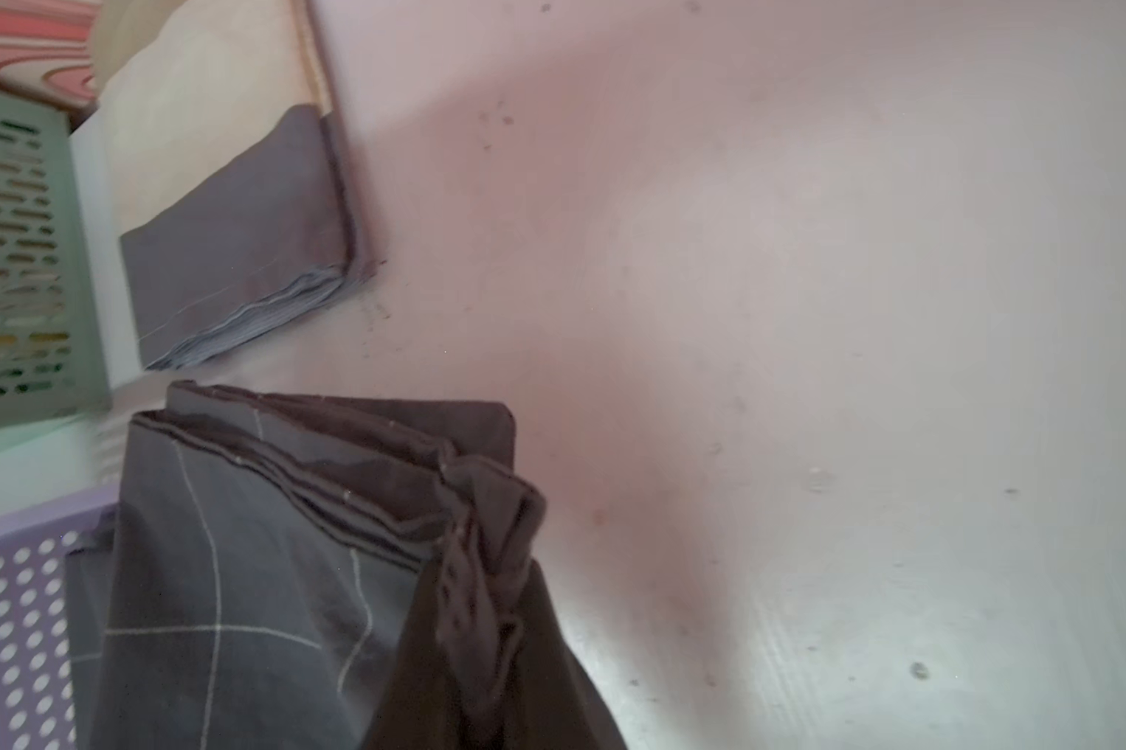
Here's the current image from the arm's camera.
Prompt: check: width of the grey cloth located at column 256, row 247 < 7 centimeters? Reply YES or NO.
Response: NO

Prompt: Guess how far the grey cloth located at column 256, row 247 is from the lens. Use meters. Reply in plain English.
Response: The grey cloth located at column 256, row 247 lies at roughly 0.313 meters from the camera.

